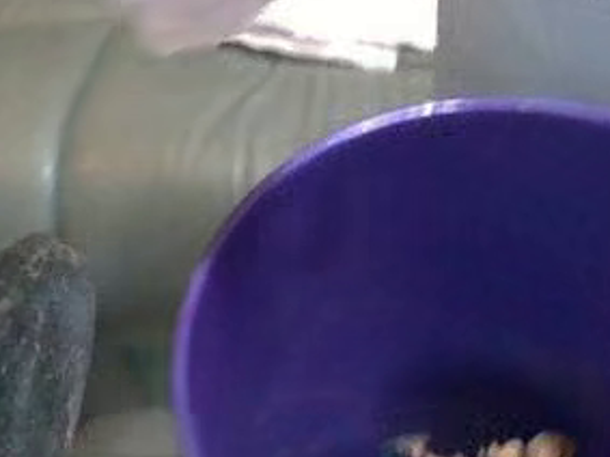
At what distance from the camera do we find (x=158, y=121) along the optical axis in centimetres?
64.5

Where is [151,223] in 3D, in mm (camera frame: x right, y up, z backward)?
(-109, 4, -630)

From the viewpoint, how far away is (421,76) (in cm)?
69.7

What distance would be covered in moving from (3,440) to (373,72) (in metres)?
0.654

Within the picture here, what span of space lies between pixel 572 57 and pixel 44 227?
1.271 ft

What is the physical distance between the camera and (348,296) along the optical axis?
1.512 ft

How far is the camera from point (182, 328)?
0.337 m

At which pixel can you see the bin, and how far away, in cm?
(287,266), 41.4 cm

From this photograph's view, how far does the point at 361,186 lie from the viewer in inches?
16.63

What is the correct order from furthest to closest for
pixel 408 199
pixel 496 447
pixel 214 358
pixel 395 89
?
pixel 395 89
pixel 496 447
pixel 408 199
pixel 214 358

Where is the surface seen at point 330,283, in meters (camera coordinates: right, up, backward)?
(0.013, -0.028, -0.445)

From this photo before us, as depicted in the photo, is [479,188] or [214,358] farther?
[479,188]

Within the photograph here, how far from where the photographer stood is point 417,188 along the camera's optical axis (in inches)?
17.20

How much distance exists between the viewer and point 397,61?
722 mm

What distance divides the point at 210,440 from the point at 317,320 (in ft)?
0.404

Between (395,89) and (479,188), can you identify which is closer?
(479,188)

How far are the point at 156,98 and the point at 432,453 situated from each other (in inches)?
12.91

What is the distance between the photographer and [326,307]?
1.483 ft
